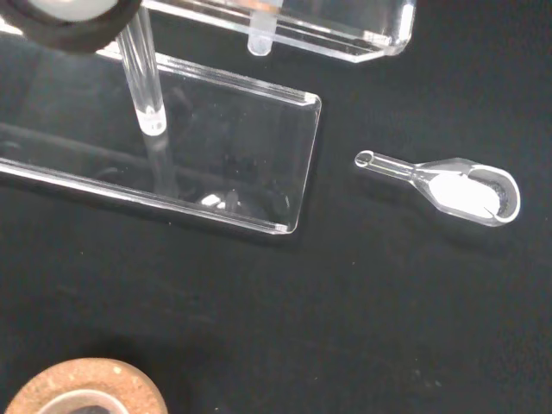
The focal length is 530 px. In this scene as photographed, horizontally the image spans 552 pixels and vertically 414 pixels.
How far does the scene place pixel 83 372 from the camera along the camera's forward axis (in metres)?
0.261

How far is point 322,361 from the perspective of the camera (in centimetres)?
30.2

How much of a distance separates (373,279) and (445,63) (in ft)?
0.533

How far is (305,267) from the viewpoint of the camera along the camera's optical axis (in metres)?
0.315

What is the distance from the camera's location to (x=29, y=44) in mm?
327

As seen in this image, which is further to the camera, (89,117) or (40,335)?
(89,117)

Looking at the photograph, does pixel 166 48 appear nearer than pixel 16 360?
No

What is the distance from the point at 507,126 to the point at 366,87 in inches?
3.95

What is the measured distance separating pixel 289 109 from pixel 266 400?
0.177 meters

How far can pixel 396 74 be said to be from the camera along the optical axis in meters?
0.360

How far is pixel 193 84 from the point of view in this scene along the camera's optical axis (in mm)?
335

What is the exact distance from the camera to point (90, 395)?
10.12 inches

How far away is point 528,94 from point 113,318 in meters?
0.310

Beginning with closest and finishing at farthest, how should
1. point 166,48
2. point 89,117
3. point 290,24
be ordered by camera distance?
point 290,24 → point 89,117 → point 166,48

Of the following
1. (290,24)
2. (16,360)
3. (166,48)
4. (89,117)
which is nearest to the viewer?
(290,24)

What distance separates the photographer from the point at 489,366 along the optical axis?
31.5 cm

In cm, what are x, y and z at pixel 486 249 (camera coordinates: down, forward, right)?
(2.6, 33.5, 13.1)

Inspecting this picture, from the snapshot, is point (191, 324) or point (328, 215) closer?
point (191, 324)

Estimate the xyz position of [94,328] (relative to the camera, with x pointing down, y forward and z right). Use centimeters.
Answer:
(6.6, 28.9, -10.0)

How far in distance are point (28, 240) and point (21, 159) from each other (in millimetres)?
48

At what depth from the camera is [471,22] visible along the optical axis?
38.0 cm

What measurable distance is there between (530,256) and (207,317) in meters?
0.207

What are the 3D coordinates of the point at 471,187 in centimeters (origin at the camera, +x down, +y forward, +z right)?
(-1.3, 33.5, 12.2)
